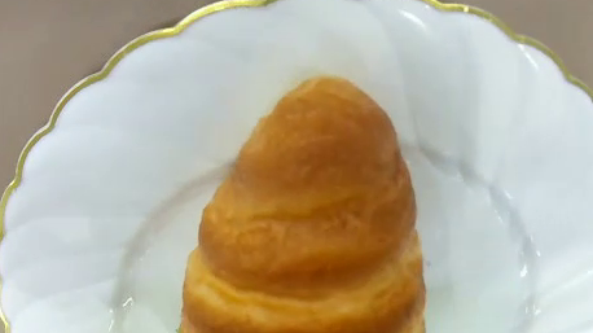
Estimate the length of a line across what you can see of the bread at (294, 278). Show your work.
Real span ~ 5.5 cm
Opposite edges: (184, 278), (422, 278)
Span in the image = 422 - 184 = 238 px
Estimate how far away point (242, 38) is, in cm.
9.7
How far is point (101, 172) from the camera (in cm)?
11.5
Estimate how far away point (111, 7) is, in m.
0.104
